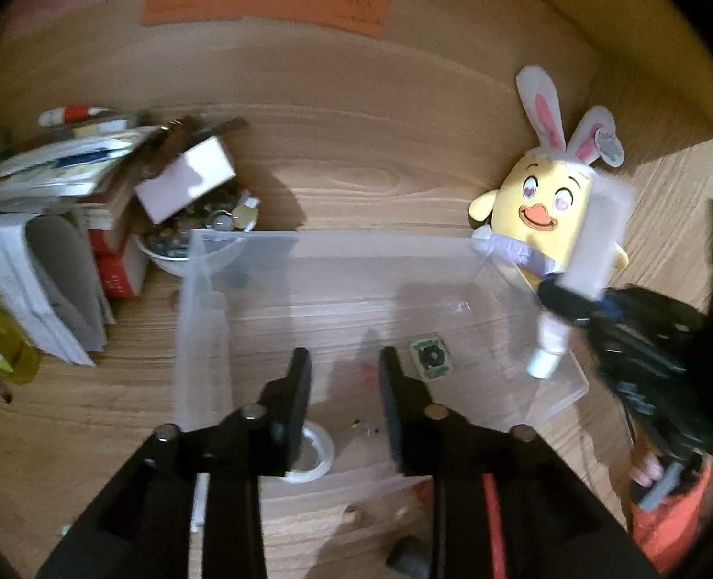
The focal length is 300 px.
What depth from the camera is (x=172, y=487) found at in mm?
49

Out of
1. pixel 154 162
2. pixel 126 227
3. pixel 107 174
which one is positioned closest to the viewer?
pixel 107 174

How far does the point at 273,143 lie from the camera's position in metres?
0.242

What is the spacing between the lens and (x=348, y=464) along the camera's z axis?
168 mm

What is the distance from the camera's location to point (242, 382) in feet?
0.616

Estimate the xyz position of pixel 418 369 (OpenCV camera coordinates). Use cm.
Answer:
(5.0, 6.3, 22.4)

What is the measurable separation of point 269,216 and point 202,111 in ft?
0.444

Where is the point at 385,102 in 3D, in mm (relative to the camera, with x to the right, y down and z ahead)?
(30, -179, 240)

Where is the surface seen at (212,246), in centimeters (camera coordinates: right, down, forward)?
(-9.2, -2.7, 17.1)

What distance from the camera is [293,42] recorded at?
174 millimetres

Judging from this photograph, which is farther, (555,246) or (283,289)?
(555,246)

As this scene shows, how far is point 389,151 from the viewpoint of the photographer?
28.5 centimetres

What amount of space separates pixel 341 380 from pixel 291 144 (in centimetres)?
21.3

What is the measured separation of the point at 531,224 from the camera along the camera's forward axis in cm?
27.6

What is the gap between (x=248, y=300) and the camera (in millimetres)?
224

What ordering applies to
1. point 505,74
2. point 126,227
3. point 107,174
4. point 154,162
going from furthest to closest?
point 505,74
point 126,227
point 154,162
point 107,174

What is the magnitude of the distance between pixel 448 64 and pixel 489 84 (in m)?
0.060

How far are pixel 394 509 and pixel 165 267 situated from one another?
240mm

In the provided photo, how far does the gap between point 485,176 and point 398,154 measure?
0.453ft

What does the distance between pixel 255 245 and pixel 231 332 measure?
0.243ft

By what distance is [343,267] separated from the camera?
224 millimetres

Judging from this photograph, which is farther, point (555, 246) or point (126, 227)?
point (555, 246)

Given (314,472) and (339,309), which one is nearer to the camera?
(314,472)
